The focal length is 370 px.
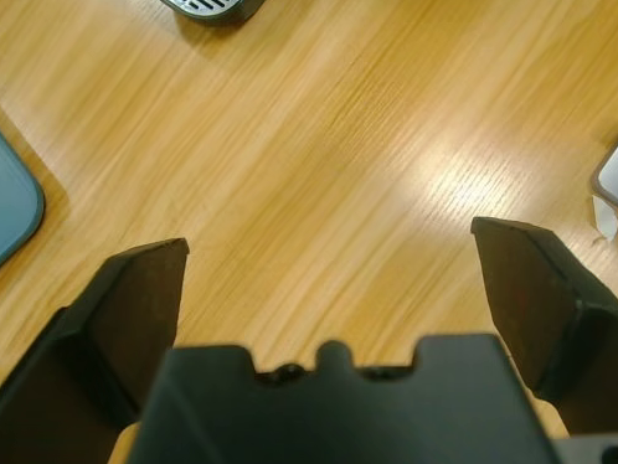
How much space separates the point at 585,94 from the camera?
0.900ft

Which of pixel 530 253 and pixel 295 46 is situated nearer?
pixel 530 253

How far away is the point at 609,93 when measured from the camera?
0.27 m

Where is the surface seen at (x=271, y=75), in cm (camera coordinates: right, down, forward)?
(-2.9, -12.3, 30.5)

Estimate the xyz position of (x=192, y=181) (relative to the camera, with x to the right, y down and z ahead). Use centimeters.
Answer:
(-9.1, -3.9, 30.0)

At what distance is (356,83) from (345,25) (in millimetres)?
48

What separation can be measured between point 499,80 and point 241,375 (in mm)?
310

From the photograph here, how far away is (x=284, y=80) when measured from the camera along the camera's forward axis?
0.30 metres

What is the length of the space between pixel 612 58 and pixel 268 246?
29.9cm

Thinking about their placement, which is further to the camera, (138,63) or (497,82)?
(138,63)

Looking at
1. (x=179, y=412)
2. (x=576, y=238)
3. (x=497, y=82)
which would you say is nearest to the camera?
(x=179, y=412)

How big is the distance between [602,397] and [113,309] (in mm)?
106

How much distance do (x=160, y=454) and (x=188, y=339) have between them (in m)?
0.26

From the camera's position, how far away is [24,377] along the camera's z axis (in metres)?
0.06

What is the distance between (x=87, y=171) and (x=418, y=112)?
0.27 metres

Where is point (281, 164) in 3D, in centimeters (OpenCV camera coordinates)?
(-2.1, -5.2, 29.4)

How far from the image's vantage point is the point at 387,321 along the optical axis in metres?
0.27

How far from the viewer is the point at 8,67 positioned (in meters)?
0.33

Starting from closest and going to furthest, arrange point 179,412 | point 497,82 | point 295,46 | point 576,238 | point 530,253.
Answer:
point 179,412 → point 530,253 → point 576,238 → point 497,82 → point 295,46

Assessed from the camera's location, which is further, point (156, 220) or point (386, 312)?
point (156, 220)

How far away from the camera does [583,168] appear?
267 millimetres

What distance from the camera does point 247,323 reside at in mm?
280

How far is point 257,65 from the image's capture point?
0.31m
